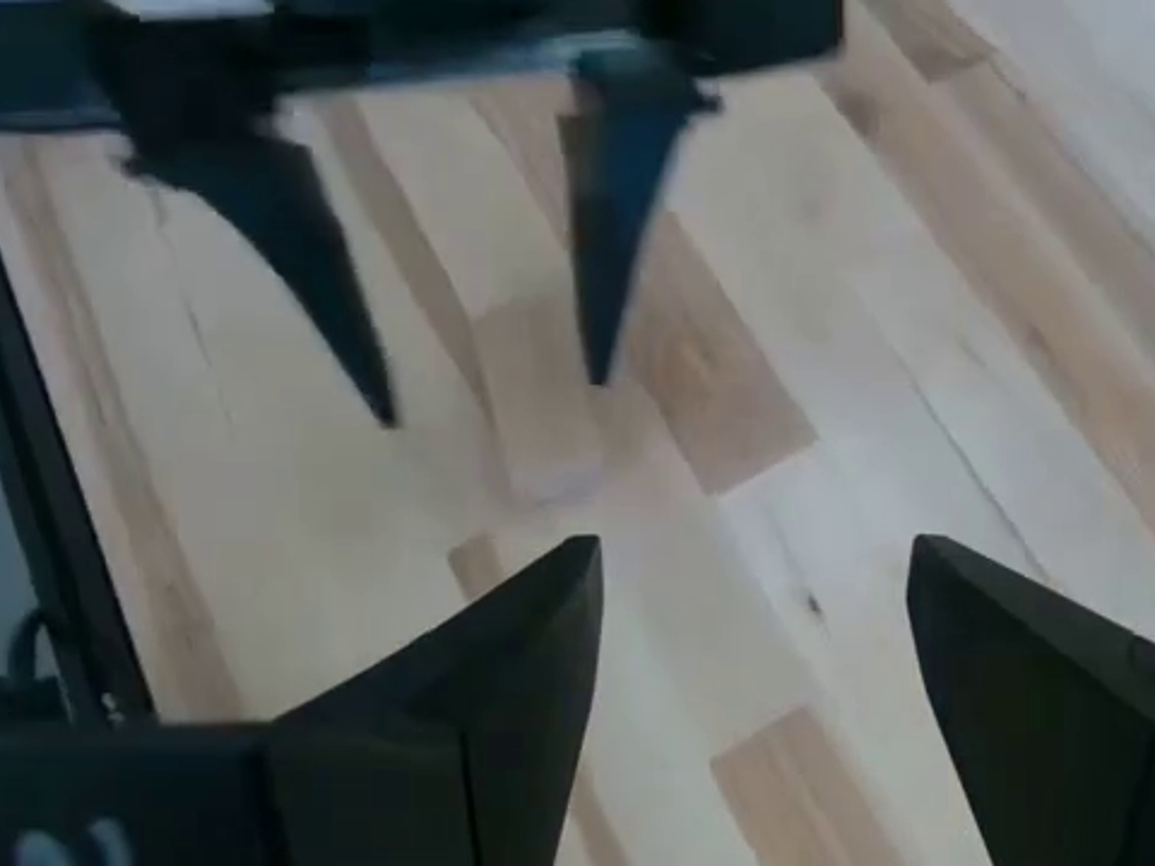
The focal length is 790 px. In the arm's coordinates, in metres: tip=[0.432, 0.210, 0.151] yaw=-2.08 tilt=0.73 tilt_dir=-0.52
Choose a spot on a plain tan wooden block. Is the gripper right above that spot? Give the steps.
Plain tan wooden block: pixel (540, 398)
Going straight down, the gripper lands at: (714, 671)
Gap right in the image ≈ -0.061 m
Gap up in the image ≈ 0.092 m
Image right, in the arm's axes = (cos(yaw), sin(yaw)) = (cos(-2.08), sin(-2.08)) = (-0.487, -0.873)
Image up, in the arm's axes = (-sin(yaw), cos(yaw)) = (0.873, -0.487)
Move = gap right * image right + gap up * image up = -0.061 * (-0.487, -0.873) + 0.092 * (0.873, -0.487) = (0.110, 0.008) m
Goal = tip + move = (0.432, 0.210) + (0.110, 0.008) = (0.542, 0.218) m
Length of the move = sqrt(0.110^2 + 0.008^2) = 0.110 m
Lined up (within 0.02 m)? 0.110 >= 0.02, so no
